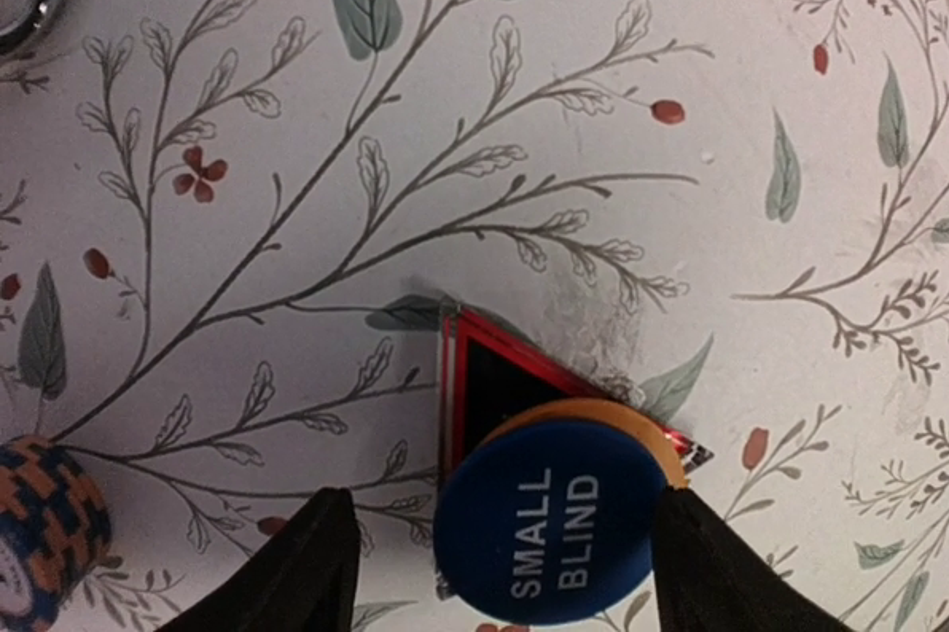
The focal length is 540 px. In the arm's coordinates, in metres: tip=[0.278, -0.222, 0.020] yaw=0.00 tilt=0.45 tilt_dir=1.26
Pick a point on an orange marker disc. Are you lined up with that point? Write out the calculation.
Orange marker disc: at (618, 421)
Going straight down, the gripper lands at: (505, 517)
Gap right in the image ≈ 0.022 m
Gap up in the image ≈ 0.019 m
Image right, in the arm's axes = (cos(yaw), sin(yaw)) = (cos(0.00), sin(0.00)) = (1.000, 0.000)
Image up, in the arm's axes = (-sin(yaw), cos(yaw)) = (0.000, 1.000)
Move = gap right · image right + gap up · image up = 0.022 · (1.000, 0.000) + 0.019 · (0.000, 1.000) = (0.022, 0.019) m
Target = tip + move = (0.278, -0.222) + (0.022, 0.019) = (0.300, -0.203) m
Distance to move = √(0.022² + 0.019²) = 0.029 m
Lined up (within 0.02 m)? 0.029 ≥ 0.02, so no
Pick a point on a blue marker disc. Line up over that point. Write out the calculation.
Blue marker disc: at (550, 518)
Going straight down, the gripper lands at: (505, 517)
Gap right in the image ≈ 0.008 m
Gap up in the image ≈ 0.002 m
Image right, in the arm's axes = (cos(yaw), sin(yaw)) = (cos(0.00), sin(0.00)) = (1.000, 0.000)
Image up, in the arm's axes = (-sin(yaw), cos(yaw)) = (0.000, 1.000)
Move = gap right · image right + gap up · image up = 0.008 · (1.000, 0.000) + 0.002 · (0.000, 1.000) = (0.008, 0.002) m
Target = tip + move = (0.278, -0.222) + (0.008, 0.002) = (0.286, -0.220) m
Distance to move = √(0.008² + 0.002²) = 0.008 m
Lined up already (within 0.02 m)? 0.008 < 0.02, so yes
